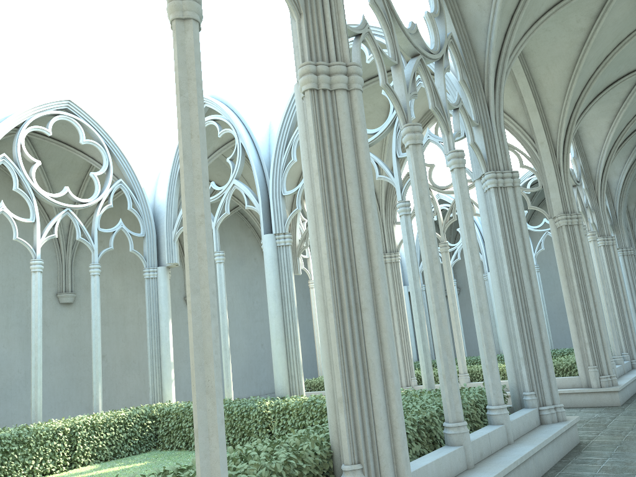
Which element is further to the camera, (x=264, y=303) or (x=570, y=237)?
(x=264, y=303)

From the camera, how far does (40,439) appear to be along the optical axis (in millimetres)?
9424

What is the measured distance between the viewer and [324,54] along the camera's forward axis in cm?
487

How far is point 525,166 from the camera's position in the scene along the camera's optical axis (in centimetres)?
1304

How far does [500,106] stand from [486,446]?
5.27 m

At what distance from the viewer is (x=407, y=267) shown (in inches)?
371

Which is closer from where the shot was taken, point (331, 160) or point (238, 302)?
point (331, 160)

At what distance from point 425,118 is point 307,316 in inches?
493

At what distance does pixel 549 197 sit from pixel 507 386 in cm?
442

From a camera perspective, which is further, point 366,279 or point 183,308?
point 183,308

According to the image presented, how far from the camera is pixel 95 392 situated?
11.5 m

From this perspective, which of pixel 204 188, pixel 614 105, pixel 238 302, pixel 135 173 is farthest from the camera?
pixel 238 302

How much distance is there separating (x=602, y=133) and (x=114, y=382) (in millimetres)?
15884

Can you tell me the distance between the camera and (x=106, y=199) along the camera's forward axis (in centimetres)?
1662

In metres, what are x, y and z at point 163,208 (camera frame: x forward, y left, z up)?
(13.79, 3.88, 0.74)

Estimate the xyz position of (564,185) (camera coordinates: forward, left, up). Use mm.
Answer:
(12312, -5505, 1187)

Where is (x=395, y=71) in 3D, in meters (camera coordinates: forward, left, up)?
(6.51, -0.92, 1.98)

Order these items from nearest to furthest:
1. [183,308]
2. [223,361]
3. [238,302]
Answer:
[223,361], [183,308], [238,302]

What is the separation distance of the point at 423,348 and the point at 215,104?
286 inches

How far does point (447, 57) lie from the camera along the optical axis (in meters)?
8.03

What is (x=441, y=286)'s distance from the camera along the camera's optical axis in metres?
5.89

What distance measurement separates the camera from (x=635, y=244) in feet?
73.5

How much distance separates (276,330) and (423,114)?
7384mm
